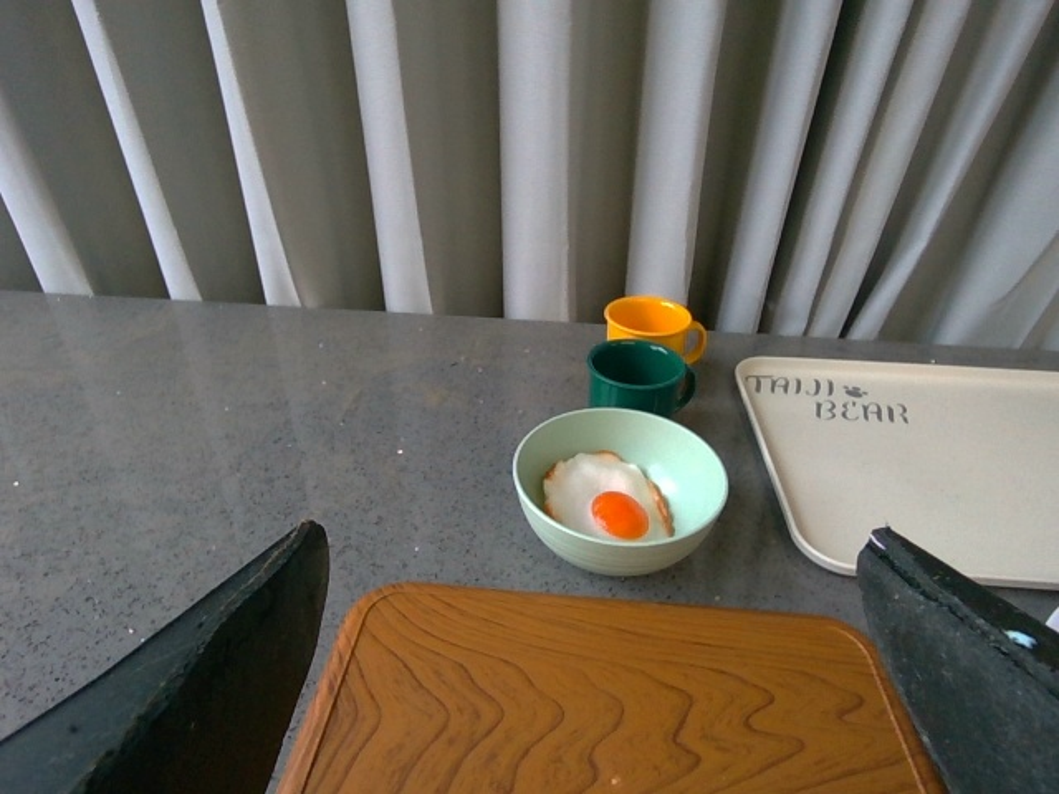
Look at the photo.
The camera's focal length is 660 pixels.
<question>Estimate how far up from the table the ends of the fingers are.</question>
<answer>The tips are 23.6 cm up.</answer>
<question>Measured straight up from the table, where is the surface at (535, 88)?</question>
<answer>Its height is 23.3 cm.</answer>
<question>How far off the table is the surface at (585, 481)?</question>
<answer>It's 2.8 cm up.</answer>
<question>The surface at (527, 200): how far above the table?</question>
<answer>Its height is 13.4 cm.</answer>
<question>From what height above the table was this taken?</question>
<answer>It's 30.8 cm up.</answer>
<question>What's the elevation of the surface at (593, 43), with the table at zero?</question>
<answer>Its height is 26.8 cm.</answer>
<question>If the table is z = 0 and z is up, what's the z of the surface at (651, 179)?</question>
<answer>Its height is 15.5 cm.</answer>
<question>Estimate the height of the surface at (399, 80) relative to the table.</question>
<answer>Its height is 23.9 cm.</answer>
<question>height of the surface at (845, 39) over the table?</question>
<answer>Its height is 27.5 cm.</answer>
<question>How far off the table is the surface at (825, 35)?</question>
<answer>Its height is 27.8 cm.</answer>
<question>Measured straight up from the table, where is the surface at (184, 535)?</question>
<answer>Its height is 0.0 cm.</answer>
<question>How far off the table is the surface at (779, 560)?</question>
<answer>Its height is 0.0 cm.</answer>
